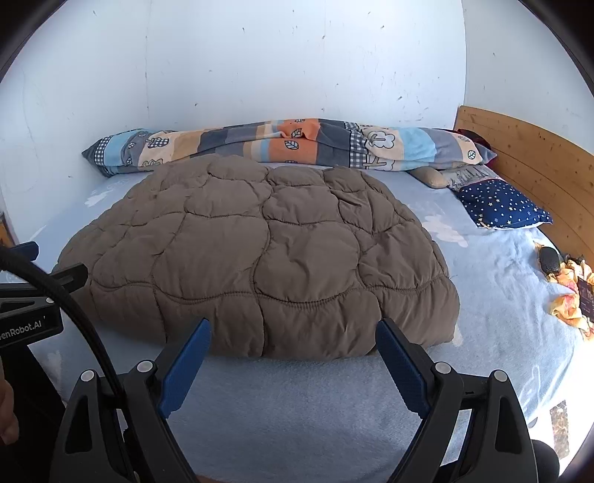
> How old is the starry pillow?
I can't tell its age from a photo.
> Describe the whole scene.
A bed with a light blue sheet stands against a pale wall, with a wooden board along the right side. A puffy brown quilted cover sits in the middle, with a long patchwork-patterned roll behind it and a dark blue starry pillow to the right. Black gripper fingers with blue pads reach in from the bottom.
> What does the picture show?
A quilted brown cover lies on a bed with light blue bedding, seen past a black and blue gripper.
> Can you tell me whether the spot at pixel (317,291) or the rolled patchwork blanket near (282,145) is closer to the camera?
The spot at pixel (317,291).
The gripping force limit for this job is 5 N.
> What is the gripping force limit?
The gripping force limit is 5 N.
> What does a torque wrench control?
How tightly a fastener is turned.
> Could you tell me how far apart the spot at pixel (409,202) and the spot at pixel (116,334) really are?
62.6 centimetres.
